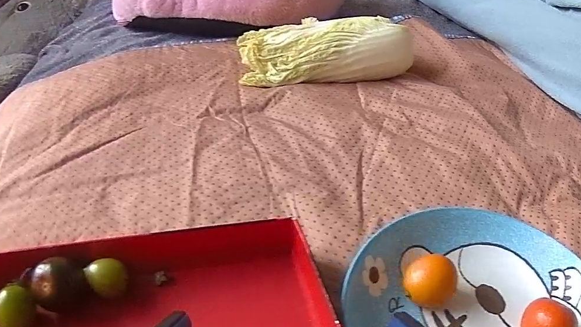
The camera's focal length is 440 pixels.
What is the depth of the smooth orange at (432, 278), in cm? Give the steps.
True size ≈ 3.8 cm
Edges: (408, 297), (453, 263)
Size in the image = √((453 - 408)² + (297 - 263)²) = 56 px
Distance = focal length · true size / size in the image = 440 · 3.8 / 56 = 29.9 cm
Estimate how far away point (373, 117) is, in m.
0.45
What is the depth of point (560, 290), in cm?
28.5
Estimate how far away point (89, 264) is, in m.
0.28
